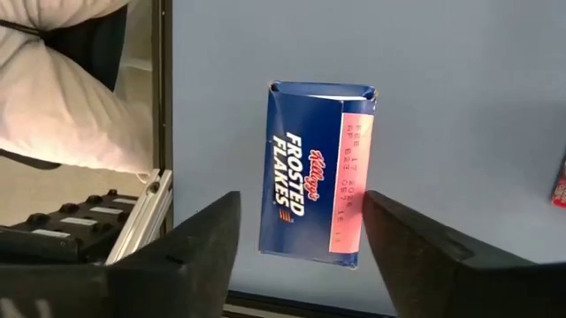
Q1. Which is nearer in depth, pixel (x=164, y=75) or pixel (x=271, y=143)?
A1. pixel (x=271, y=143)

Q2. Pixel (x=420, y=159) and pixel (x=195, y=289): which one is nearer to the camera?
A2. pixel (x=195, y=289)

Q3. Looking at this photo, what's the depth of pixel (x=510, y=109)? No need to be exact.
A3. 201 mm

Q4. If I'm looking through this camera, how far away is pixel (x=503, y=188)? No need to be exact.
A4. 208 mm

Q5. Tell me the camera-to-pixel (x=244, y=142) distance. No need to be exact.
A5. 247 mm

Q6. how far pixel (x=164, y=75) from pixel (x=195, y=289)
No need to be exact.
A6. 235 mm

